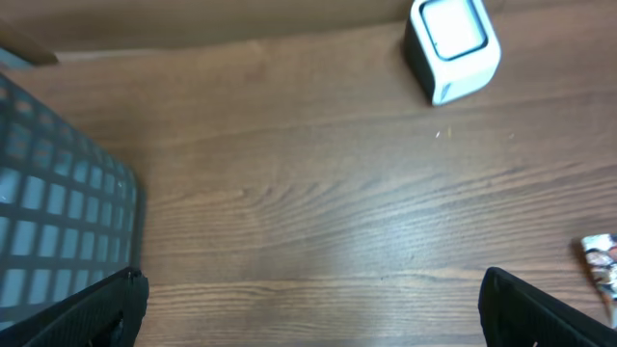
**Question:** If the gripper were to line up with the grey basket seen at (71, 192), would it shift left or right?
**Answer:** left

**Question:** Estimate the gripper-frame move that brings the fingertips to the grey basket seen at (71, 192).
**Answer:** Left 223 millimeters, down 71 millimeters and forward 183 millimeters.

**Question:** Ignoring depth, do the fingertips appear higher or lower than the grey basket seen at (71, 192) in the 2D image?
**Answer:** Lower.

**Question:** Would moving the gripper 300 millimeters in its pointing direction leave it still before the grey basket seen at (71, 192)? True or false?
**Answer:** False.

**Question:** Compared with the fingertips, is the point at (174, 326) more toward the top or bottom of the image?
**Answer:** Bottom.

